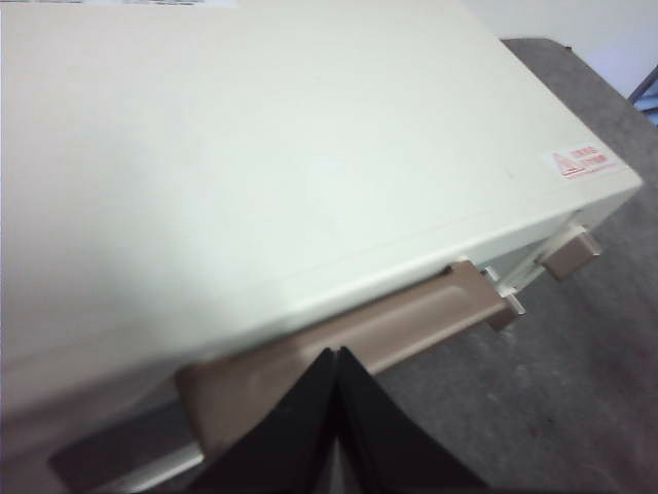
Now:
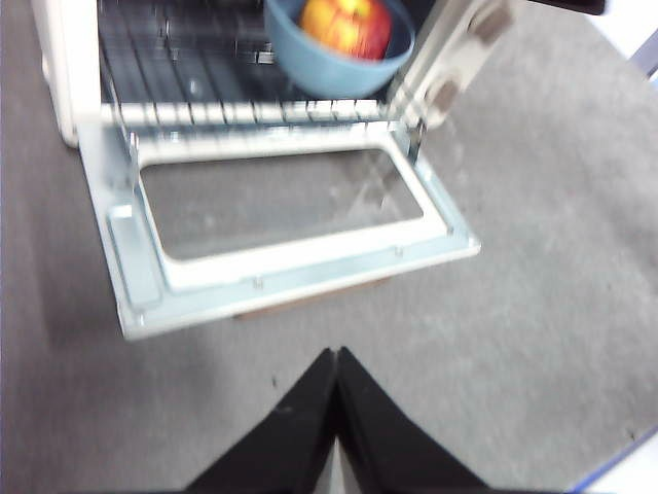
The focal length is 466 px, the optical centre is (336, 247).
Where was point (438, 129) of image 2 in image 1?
hidden
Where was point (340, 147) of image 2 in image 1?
hidden
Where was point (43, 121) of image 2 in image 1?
out of view
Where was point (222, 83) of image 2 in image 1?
hidden
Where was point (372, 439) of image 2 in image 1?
on the gripper
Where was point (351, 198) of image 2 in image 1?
hidden
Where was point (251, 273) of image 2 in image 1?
out of view
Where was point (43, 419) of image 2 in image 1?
out of view
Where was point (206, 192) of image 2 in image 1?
out of view
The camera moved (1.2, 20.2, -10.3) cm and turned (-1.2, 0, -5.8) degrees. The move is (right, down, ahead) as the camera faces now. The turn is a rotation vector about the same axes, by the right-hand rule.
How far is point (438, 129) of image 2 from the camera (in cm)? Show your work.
In image 1: hidden, so can't triangulate
Depth by eye ≈ 56.7 cm
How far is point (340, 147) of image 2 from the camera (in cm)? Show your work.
In image 1: hidden, so can't triangulate
Depth by eye ≈ 48.6 cm
